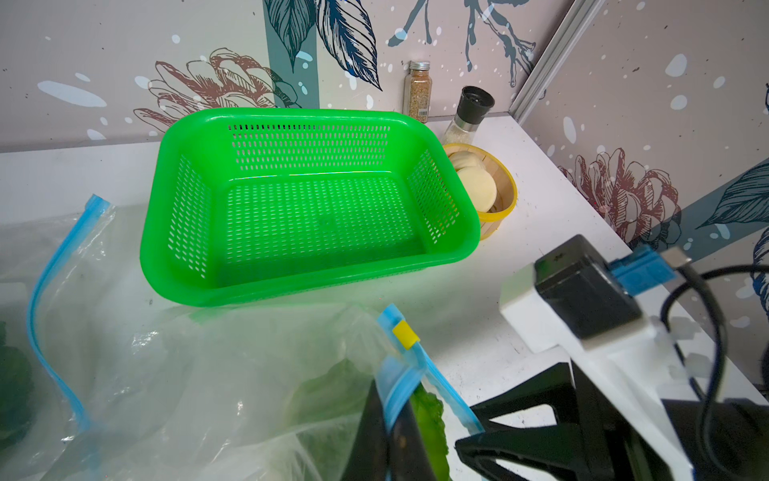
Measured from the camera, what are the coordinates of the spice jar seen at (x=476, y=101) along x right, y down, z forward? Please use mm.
[166, -222, 478]

